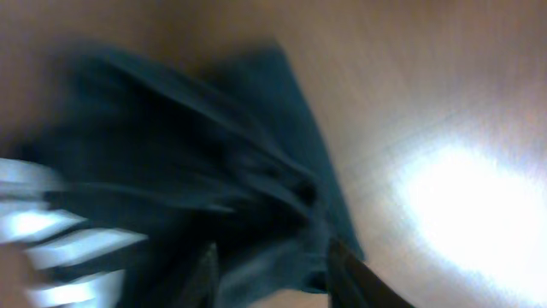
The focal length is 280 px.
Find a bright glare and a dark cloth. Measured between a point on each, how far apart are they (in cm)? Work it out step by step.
Bright glare: at (477, 204), depth ≈ 24.8 cm
Dark cloth: at (189, 156), depth ≈ 22.4 cm
Gap across the image ≈ 25.6 cm
Depth gap = 24.8 - 22.4 = 2.4 cm
Straight-line distance = sqrt(gap across the image^2 + depth gap^2) = sqrt(25.6^2 + 2.4^2) = 25.7 cm
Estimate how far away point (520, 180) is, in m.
0.250
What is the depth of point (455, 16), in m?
0.238
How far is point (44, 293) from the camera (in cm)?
22.0
